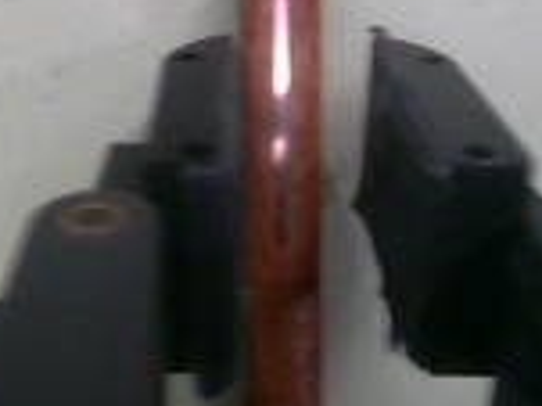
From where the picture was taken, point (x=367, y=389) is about 11.5 centimeters away.
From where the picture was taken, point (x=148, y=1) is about 10.7 centimeters away.
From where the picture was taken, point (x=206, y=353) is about 7.9 centimeters away.
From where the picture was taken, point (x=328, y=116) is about 11.3 centimeters away.
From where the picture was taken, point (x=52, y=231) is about 6.9 centimeters away.
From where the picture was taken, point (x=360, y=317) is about 11.4 centimeters away.
